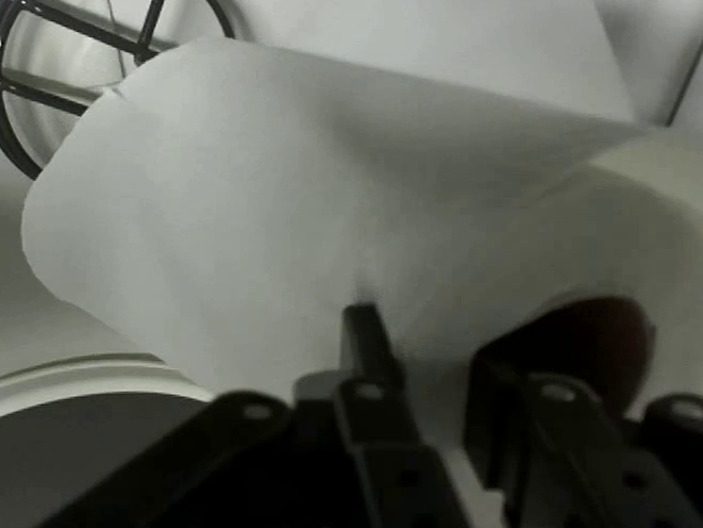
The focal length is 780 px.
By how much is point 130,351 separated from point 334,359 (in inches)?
16.83

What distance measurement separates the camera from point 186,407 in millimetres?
590

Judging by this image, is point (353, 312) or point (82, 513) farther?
point (353, 312)

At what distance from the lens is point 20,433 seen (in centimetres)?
52.0

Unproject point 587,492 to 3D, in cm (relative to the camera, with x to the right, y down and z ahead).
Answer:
(2.8, 2.8, 9.8)

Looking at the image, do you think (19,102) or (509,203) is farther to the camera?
(19,102)

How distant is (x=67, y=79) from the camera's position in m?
0.470

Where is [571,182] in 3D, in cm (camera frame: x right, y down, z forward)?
(4.0, -1.5, 14.9)

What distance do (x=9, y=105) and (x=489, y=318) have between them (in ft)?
1.308

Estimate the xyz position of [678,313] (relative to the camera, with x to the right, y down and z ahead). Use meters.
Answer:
(0.065, 0.010, 0.165)

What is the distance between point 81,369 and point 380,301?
42.0cm

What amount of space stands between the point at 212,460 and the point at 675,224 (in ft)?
0.337

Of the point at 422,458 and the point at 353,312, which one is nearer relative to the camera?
the point at 422,458

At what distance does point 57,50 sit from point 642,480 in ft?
1.468

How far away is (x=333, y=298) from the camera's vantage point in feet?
0.575

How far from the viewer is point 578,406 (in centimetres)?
12.8

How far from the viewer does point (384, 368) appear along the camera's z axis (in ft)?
0.455

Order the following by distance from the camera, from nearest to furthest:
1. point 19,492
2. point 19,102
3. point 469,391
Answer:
point 469,391 → point 19,102 → point 19,492

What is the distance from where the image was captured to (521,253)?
0.150 m

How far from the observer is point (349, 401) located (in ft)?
0.411

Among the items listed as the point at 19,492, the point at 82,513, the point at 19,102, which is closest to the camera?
the point at 82,513

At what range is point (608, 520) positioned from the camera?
0.093 meters

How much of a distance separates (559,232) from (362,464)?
0.230 ft
